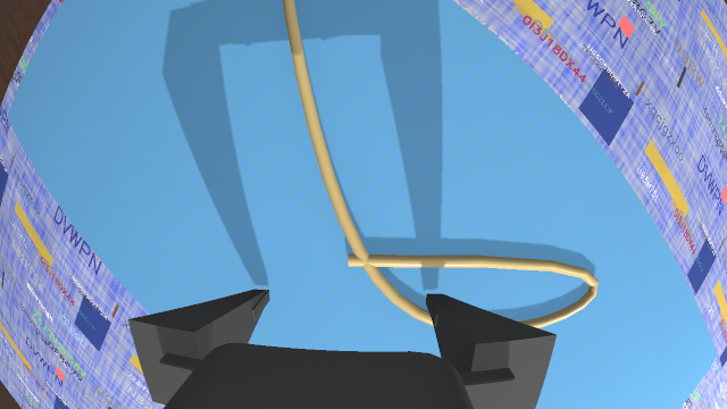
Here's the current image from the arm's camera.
Input: Report the depth value at the spot at pixel <611, 50>. I need it in meters. Round it.
Output: 0.14 metres
Input: How far away from the viewer does the spot at pixel <127, 249> sit? I need it in meters. Round it.
Output: 0.16 metres
Input: How far away does the spot at pixel <73, 31> sit from the point where this was shot? I need it in meters. Round it.
Output: 0.14 metres
Input: Depth estimate for the spot at pixel <57, 13>, please. I need it in meters. Round it.
Output: 0.14 metres
Input: Where along the depth axis is the spot at pixel <613, 120>, counting from the camera? I need it in meters. Round it.
Output: 0.14 metres
Input: Has the spot at pixel <632, 381> got more than 0.09 metres of space between it and the camera?
Output: Yes
Input: What distance is the spot at pixel <16, 86> from the camera at? I need it in meters. Round it.
Output: 0.15 metres
Input: Please determine how far apart the spot at pixel <613, 120> and the spot at pixel <611, 50> are. I need it in meters. Round it.
Output: 0.04 metres
